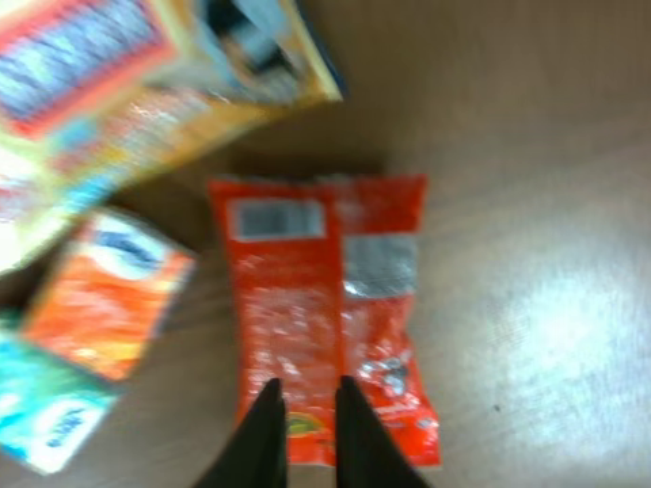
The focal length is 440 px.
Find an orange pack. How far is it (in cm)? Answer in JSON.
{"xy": [118, 278], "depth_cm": 21.5}
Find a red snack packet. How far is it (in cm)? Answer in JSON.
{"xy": [320, 237], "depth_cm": 21.5}
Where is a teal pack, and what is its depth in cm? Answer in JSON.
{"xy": [29, 404], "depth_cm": 21.5}
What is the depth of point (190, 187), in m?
0.239
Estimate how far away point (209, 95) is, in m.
0.206
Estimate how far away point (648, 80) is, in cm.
26.1
